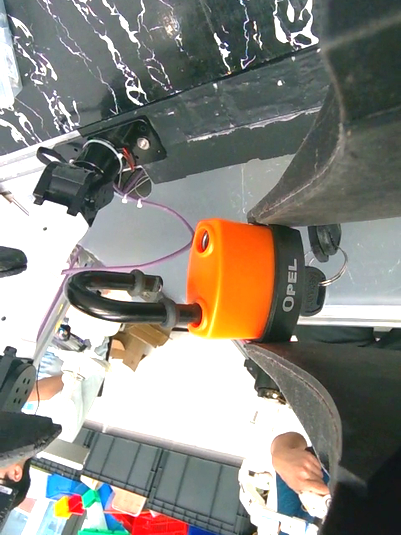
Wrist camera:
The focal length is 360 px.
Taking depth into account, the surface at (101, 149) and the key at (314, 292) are 47 centimeters apart.
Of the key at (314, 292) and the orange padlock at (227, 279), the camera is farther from the key.
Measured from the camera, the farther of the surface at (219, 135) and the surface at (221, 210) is the surface at (221, 210).
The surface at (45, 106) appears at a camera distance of 54 centimeters.
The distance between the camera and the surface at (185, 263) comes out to 78 centimeters.
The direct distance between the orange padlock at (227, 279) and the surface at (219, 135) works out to 41 centimeters.
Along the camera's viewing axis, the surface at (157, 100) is 48 centimeters out.
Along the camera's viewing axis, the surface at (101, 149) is 53 centimeters out.
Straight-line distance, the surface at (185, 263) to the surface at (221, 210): 20 centimeters.
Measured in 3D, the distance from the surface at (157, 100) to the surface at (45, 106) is 18 centimeters.
